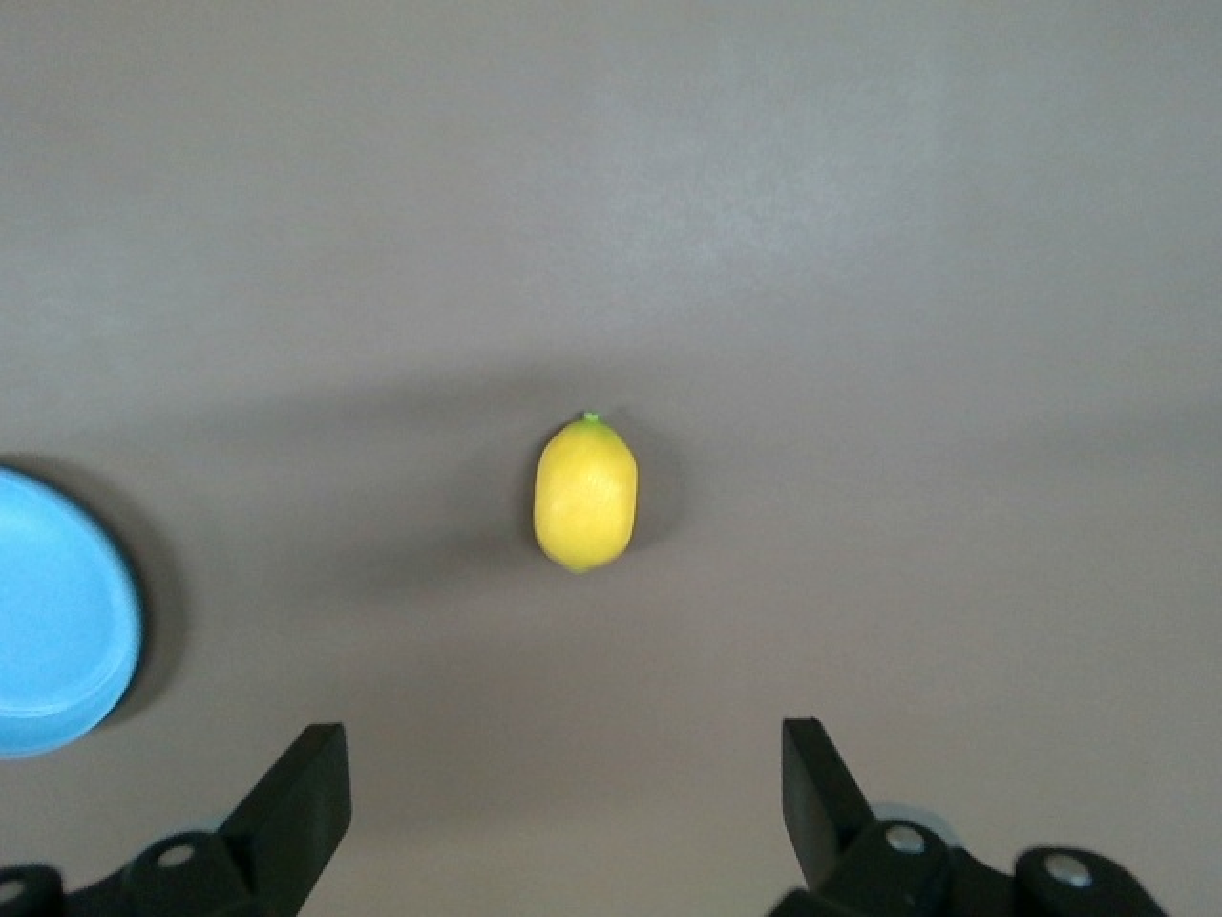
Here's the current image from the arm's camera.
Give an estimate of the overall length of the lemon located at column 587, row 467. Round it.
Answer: In real life, the lemon located at column 587, row 467 is about 9 cm long.
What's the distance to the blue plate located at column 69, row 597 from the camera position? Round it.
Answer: The estimated depth of the blue plate located at column 69, row 597 from the camera is 48 cm.
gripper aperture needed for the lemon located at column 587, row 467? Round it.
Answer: To fit around the lemon located at column 587, row 467, the fingers should spread 6 cm.
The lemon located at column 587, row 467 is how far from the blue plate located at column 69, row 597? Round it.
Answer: From the blue plate located at column 69, row 597 to the lemon located at column 587, row 467 it is 36 cm.
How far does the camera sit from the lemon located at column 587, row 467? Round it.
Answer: The camera is separated from the lemon located at column 587, row 467 by 42 cm.
